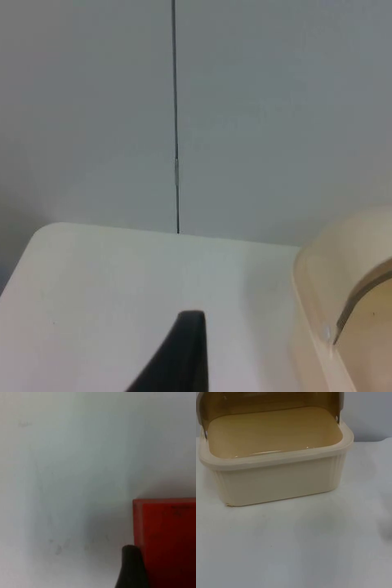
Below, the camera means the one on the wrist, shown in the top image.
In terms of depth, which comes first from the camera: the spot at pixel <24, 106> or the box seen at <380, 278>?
box seen at <380, 278>
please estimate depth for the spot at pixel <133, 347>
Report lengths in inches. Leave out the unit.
24
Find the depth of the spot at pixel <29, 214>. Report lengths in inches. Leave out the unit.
31
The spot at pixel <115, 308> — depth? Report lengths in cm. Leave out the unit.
66
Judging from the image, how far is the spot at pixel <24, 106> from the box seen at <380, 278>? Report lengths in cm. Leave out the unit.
48
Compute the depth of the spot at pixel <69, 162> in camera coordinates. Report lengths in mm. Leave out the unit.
706
